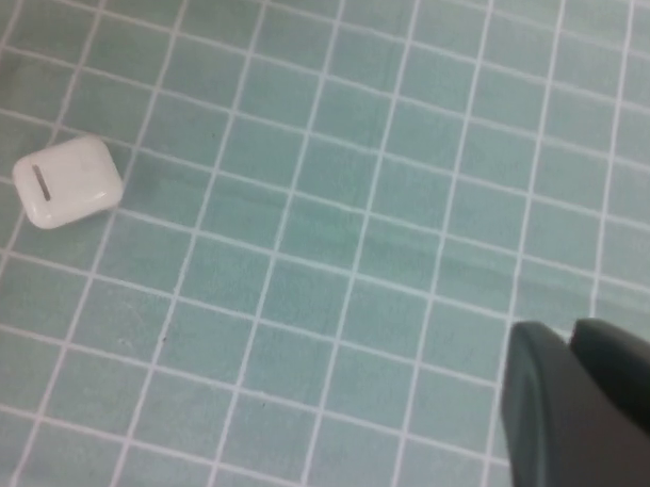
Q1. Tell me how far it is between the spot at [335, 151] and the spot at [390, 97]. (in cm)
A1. About 5.2 centimeters.

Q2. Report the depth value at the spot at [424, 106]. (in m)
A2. About 0.409 meters.

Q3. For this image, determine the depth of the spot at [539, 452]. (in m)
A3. About 0.077 meters.

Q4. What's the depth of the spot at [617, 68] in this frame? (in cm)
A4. About 43.3 centimeters.

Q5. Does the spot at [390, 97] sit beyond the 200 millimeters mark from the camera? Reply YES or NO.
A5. YES.

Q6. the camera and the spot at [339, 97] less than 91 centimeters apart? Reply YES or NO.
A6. YES.

